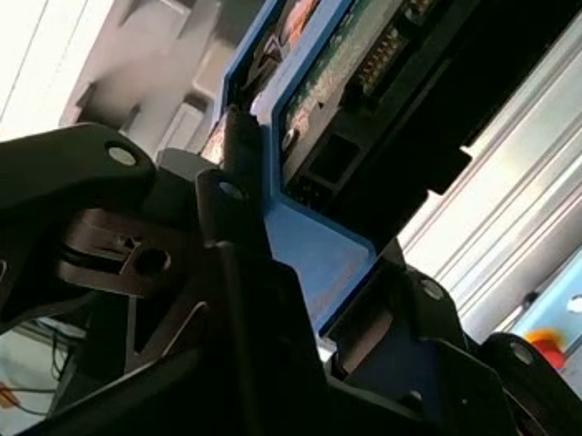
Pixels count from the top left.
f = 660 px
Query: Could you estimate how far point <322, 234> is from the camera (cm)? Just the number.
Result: 12.8
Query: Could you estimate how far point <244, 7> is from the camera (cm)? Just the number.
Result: 42.3
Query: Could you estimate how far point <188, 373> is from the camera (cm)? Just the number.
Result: 8.0
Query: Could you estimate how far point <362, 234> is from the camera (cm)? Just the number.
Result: 13.4
